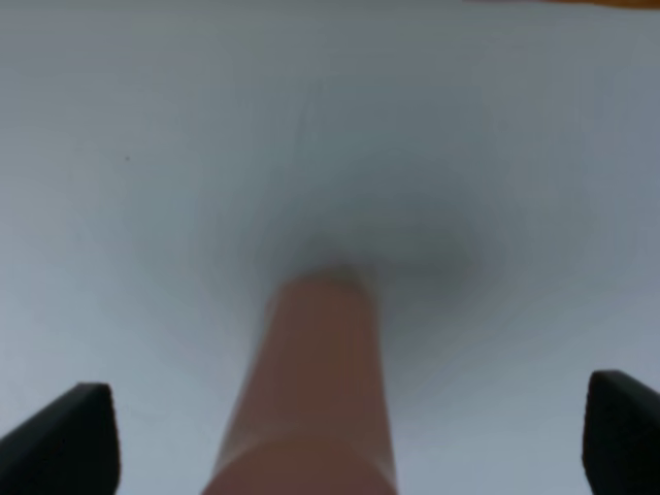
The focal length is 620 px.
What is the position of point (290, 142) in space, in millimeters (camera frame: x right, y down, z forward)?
(-11, -29, 167)

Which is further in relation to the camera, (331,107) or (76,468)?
(331,107)

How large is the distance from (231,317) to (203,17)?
80mm

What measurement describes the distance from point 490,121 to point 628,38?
41 millimetres

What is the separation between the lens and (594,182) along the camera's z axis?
17.2cm

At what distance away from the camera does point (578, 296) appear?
0.18m

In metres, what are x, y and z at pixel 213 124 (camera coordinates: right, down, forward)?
(-0.031, -0.034, 0.166)

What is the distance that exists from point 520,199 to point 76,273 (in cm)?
12.3

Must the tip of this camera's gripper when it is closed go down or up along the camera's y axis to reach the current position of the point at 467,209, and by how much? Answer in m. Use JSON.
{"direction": "up", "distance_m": 0.042}

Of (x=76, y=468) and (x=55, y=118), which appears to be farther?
(x=55, y=118)

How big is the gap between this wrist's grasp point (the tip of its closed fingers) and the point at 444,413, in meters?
0.07

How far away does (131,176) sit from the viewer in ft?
0.55

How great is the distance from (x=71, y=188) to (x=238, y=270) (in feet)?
0.16

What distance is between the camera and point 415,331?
17.8cm

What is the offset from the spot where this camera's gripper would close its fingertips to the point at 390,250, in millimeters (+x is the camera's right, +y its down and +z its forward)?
(12, -31, 54)

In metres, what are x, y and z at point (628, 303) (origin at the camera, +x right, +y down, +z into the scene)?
(0.085, 0.015, 0.178)

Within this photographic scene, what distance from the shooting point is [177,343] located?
17.6 cm

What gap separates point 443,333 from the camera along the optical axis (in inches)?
7.01

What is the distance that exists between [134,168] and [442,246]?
87 millimetres

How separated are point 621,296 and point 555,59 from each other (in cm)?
6.9

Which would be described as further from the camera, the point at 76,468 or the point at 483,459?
the point at 483,459

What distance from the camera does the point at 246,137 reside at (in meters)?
0.17

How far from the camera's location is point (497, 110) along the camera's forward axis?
168mm

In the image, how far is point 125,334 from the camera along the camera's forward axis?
0.17 m

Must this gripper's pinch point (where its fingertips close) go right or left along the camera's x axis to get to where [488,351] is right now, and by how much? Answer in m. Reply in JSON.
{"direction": "right", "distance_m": 0.041}
